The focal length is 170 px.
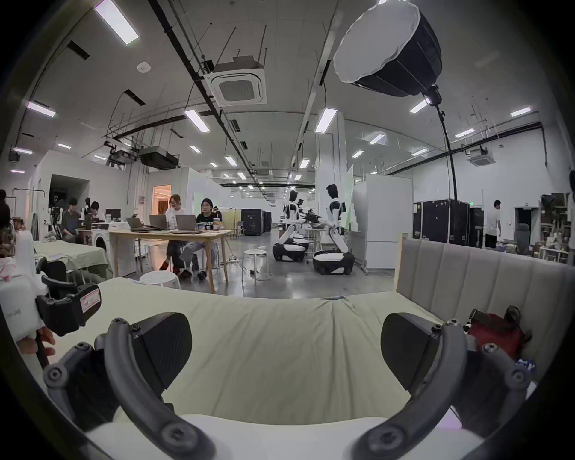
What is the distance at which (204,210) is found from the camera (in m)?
2.411

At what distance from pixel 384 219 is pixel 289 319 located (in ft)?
8.948

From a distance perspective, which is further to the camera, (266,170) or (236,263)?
(266,170)

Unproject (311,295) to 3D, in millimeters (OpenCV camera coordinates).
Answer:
(290, 809, 2005)

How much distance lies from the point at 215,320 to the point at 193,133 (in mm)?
8474

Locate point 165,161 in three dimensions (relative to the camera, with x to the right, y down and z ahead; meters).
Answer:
(-4.861, -2.727, 5.319)

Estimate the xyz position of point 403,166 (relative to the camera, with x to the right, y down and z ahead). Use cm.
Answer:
(575.6, -319.6, 684.5)

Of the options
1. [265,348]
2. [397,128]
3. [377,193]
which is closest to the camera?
[265,348]

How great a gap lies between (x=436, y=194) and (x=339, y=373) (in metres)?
7.361

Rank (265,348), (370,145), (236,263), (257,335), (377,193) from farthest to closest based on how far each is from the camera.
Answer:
(370,145)
(236,263)
(377,193)
(257,335)
(265,348)

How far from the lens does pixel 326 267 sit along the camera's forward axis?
2723 millimetres

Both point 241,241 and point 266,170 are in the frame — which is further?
point 266,170

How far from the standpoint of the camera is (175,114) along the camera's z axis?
4323mm

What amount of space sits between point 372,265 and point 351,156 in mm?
6112

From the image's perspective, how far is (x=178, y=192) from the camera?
5982mm

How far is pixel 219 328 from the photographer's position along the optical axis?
22.44 inches

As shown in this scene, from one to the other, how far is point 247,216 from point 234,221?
0.687 metres

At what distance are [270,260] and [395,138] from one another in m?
7.525

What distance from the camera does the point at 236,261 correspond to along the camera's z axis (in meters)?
3.321

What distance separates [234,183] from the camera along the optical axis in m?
8.117

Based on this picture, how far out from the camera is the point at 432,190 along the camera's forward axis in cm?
501.6

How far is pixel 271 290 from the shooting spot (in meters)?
2.136

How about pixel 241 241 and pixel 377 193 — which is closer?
pixel 377 193
